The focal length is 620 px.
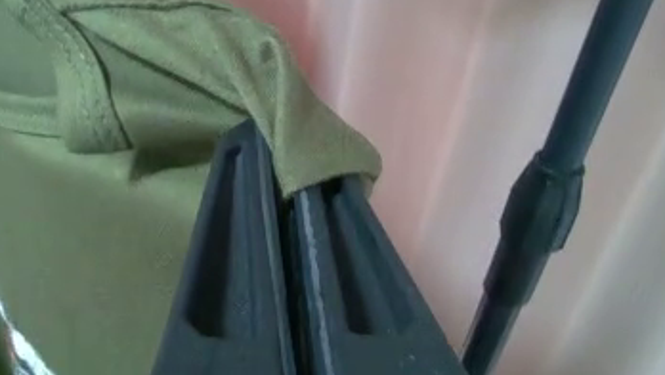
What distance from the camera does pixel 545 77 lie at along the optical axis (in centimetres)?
54.3

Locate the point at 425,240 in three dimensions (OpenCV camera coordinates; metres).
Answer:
(0.096, 0.056, 0.684)

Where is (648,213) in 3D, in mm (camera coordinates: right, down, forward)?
(265, 21, 573)

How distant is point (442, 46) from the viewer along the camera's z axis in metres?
0.565

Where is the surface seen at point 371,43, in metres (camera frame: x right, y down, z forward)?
(0.035, -0.136, 0.589)

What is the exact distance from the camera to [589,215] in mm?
592

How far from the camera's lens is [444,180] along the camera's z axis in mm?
638

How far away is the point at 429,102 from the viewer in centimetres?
60.0

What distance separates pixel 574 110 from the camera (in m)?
0.309

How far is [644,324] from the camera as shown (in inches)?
24.84

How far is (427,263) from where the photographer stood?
2.291ft

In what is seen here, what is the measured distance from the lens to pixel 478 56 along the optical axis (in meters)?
0.558
